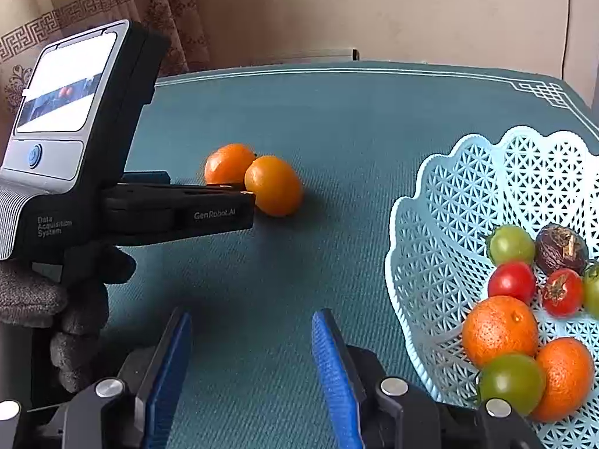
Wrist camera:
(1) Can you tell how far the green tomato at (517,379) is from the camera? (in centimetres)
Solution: 9.7 cm.
